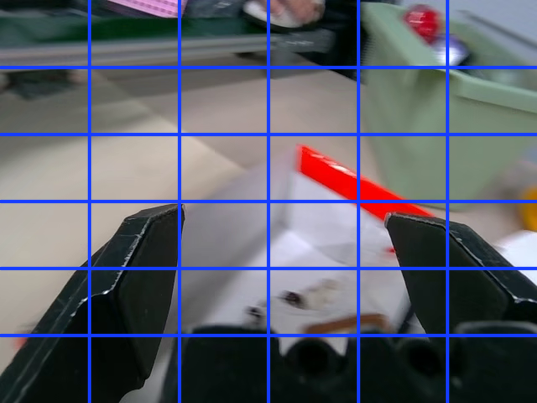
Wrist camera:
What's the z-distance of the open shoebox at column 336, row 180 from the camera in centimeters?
24.5 cm
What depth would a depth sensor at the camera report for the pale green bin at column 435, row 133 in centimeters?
30.9 cm
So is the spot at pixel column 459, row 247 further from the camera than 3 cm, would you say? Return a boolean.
true
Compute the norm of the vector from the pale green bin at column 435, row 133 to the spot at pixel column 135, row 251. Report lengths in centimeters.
31.5 cm
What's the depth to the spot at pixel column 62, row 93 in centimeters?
40.4 cm
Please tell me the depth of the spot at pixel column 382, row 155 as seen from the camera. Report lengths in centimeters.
38.6 cm
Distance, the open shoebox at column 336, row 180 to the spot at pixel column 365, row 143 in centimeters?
22.3 cm
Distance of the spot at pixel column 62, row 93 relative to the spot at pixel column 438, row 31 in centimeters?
46.7 cm
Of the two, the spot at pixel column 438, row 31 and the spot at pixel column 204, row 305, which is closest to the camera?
the spot at pixel column 204, row 305
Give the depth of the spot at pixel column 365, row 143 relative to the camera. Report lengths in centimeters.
44.4 cm
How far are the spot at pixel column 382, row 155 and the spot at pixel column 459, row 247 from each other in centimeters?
33.6 cm
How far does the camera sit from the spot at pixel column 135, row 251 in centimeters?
6.6 cm
